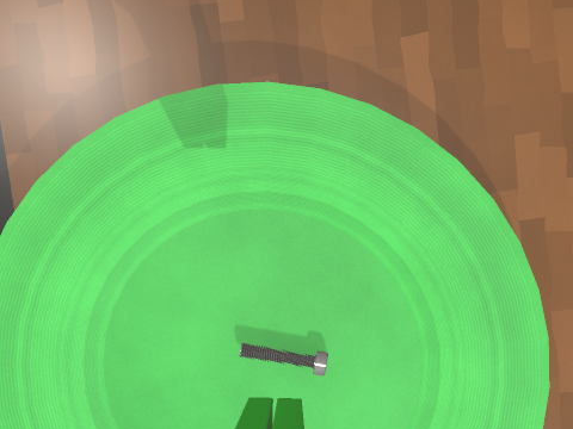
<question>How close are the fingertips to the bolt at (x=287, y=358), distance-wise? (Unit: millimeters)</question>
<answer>I'd put it at 75 mm.</answer>
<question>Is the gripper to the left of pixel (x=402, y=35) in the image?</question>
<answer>yes</answer>
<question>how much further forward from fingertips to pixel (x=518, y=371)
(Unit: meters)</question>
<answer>About 0.07 m along the axis.</answer>
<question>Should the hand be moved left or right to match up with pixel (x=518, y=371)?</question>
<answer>I'd say right.</answer>
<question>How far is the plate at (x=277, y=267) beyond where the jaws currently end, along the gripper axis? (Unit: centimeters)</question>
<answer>8 cm or so.</answer>
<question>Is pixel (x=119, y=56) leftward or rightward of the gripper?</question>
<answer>My answer: left.</answer>
